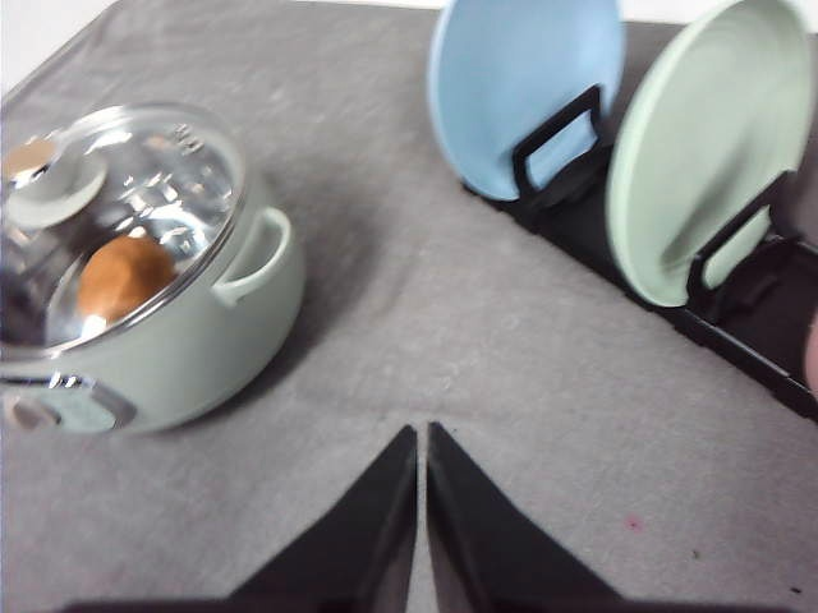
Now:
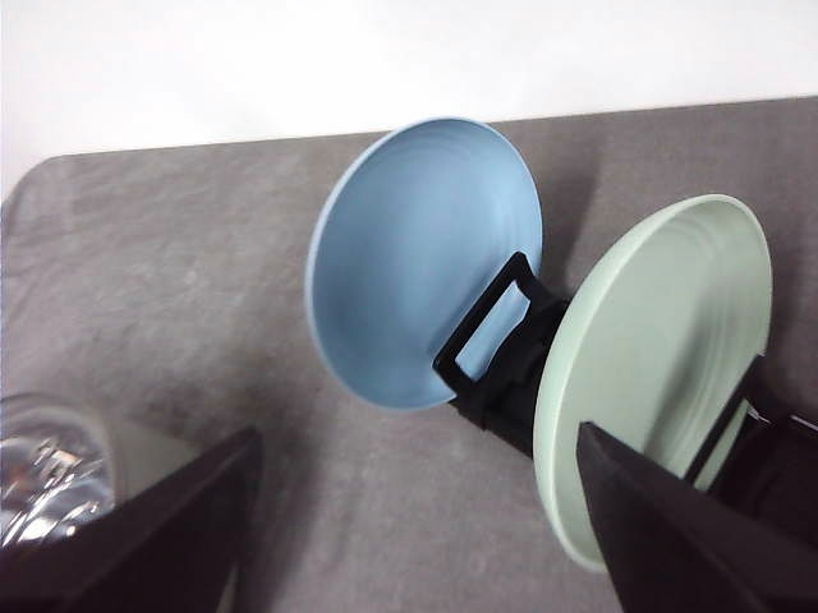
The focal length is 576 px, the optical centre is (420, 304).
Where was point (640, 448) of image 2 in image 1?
[674, 230]
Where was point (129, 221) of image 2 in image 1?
[221, 47]
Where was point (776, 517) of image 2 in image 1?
[768, 310]
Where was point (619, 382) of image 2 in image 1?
[679, 150]
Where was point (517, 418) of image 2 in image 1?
[565, 226]
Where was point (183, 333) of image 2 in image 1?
[264, 137]
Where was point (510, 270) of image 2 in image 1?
[587, 98]
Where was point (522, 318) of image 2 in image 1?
[583, 152]
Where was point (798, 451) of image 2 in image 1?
[794, 269]
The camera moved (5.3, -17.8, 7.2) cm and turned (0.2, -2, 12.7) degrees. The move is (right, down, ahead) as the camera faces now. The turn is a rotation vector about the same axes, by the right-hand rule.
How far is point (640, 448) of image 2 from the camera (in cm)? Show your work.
Match in image 1: (674, 230)
Lens distortion: small
Corrected for the turn = (674, 230) rotated by (-0.2, 2, -12.7) degrees = (675, 174)
Disparity in y = 174 - 448 = -274 px
Pixels from centre = 174 - 304 = -130 px
Depth = (focal length · move down - pixels from centre · move ahead) / disparity = (576 · (-17.8) - (-130) · 7.2) / (-274) = (-10252.8 - (-936)) / (-274) = -9316.8 / (-274) = 34.0 cm
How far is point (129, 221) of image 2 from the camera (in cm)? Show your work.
Match in image 1: (221, 47)
Lens distortion: small
Corrected for the turn = (221, 47) rotated by (-0.2, 2, -12.7) degrees = (193, 100)
Disparity in y = 100 - 221 = -121 px
Pixels from centre = 100 - 304 = -204 px
Depth = (focal length · move down - pixels from centre · move ahead) / disparity = (576 · (-17.8) - (-204) · 7.2) / (-121) = (-10252.8 - (-1468.8)) / (-121) = -8784 / (-121) = 72.6 cm
